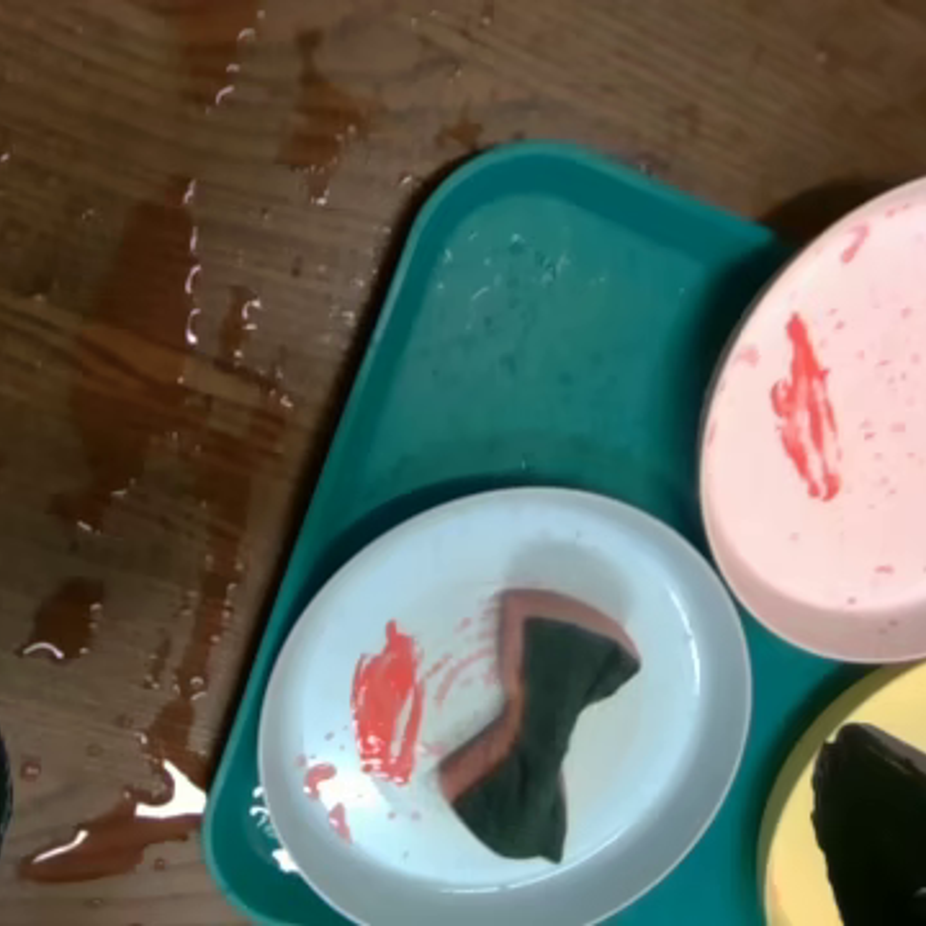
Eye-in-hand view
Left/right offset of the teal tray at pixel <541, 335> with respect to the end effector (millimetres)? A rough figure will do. Around 46 mm right.
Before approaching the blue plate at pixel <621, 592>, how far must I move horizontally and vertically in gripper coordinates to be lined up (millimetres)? To center the blue plate at pixel <621, 592> on the tool axis, the gripper moves 80 mm right and 113 mm down.
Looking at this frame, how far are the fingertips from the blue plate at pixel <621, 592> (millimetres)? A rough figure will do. About 240 mm from the blue plate at pixel <621, 592>.
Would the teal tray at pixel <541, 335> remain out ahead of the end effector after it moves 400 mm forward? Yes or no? No
